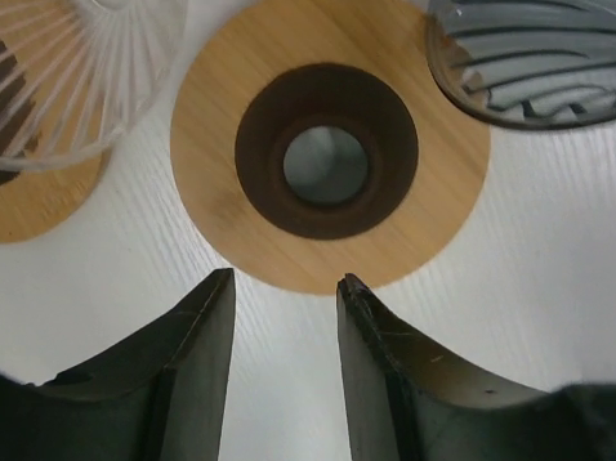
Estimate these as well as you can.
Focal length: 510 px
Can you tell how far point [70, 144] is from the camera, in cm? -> Approx. 19.4 cm
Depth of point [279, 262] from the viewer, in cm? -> Approx. 20.9 cm
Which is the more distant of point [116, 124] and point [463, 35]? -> Point [116, 124]
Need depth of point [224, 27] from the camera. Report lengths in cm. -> Approx. 17.3 cm
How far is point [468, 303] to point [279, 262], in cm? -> Approx. 8.6 cm
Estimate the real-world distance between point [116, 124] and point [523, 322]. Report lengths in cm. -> Approx. 19.4 cm
